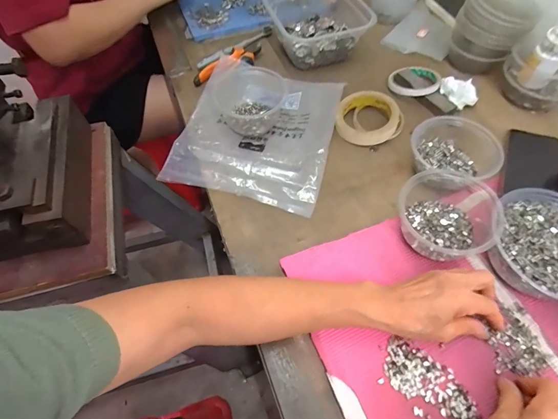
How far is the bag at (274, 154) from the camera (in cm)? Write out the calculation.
Opposite edges: (174, 142), (322, 179)
Physical size ≈ 24.4 cm
Size in pixels = √((322 − 174)² + (179 − 142)²) = 153 px
Focal length ≈ 340 px
Distance from the camera = focal length × physical size ÷ size in pixels = 340 × 24.4 ÷ 153 = 54.2 cm
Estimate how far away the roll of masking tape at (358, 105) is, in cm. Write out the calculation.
Opposite edges: (335, 118), (403, 118)
Physical size ≈ 11.2 cm
Size in pixels = 403 − 335 = 68 px
Distance from the camera = focal length × physical size ÷ size in pixels = 340 × 11.2 ÷ 68 = 56.0 cm
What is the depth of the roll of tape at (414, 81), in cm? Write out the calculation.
Opposite edges: (387, 81), (441, 81)
Physical size ≈ 9.5 cm
Size in pixels = 441 − 387 = 54 px
Distance from the camera = focal length × physical size ÷ size in pixels = 340 × 9.5 ÷ 54 = 59.8 cm
